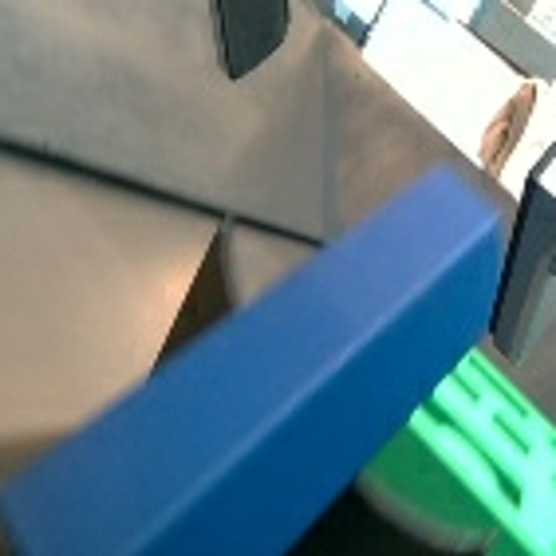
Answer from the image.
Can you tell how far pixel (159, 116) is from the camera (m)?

0.449 meters

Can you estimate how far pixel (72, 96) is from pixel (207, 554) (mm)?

302 millimeters

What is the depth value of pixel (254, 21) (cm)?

15.3 centimeters

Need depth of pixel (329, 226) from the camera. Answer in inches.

25.8 inches

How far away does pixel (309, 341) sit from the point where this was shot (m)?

0.156 meters

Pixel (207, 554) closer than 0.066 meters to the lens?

No

